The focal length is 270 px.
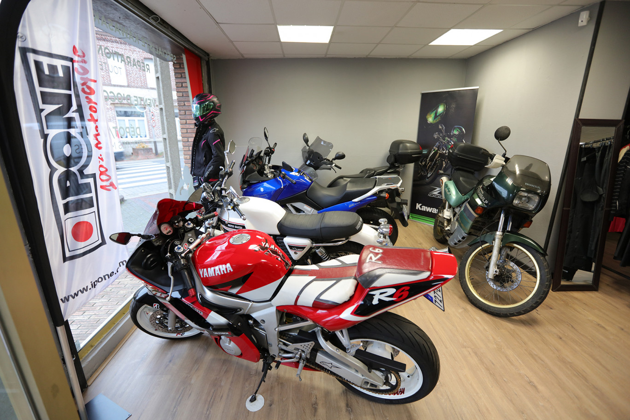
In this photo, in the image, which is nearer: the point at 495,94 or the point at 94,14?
the point at 94,14

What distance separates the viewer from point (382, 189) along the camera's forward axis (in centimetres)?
261

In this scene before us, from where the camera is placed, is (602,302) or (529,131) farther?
(529,131)

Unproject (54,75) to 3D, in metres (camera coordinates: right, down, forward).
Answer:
(-1.05, -0.54, 1.09)

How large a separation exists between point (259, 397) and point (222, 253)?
83 centimetres

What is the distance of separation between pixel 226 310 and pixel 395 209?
6.36 ft

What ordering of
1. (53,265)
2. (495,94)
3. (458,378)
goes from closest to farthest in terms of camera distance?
(53,265) → (458,378) → (495,94)

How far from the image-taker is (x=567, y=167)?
229 centimetres

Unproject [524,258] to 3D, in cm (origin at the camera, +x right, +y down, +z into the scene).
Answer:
(180, 42, 233)

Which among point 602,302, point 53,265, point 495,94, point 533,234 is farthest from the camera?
point 495,94

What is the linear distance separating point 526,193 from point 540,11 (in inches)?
68.7

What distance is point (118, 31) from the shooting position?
230 cm

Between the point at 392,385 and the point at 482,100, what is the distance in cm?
376

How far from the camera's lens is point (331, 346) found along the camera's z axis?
1210 mm

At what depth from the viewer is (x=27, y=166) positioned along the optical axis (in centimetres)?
94

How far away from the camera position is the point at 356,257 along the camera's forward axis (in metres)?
1.37

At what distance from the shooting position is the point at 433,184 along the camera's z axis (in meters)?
4.06

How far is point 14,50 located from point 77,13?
1.53ft

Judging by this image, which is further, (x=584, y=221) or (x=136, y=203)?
(x=136, y=203)

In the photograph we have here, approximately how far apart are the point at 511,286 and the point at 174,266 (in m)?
2.31

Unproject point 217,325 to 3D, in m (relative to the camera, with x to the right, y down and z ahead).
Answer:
(-0.47, 0.56, 1.31)

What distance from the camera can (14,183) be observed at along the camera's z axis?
0.94m

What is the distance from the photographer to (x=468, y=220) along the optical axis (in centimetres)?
227
